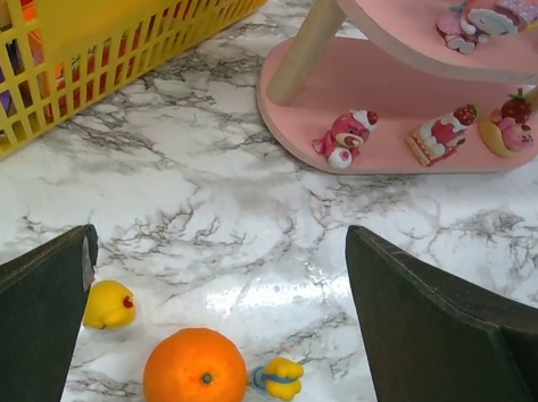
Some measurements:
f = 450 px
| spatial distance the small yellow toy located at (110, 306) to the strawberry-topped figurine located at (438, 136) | 36.4 cm |
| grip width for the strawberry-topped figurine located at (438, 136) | 4.0 cm |
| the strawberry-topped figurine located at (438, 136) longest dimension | 7.2 cm |
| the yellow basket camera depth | 25.7 cm |
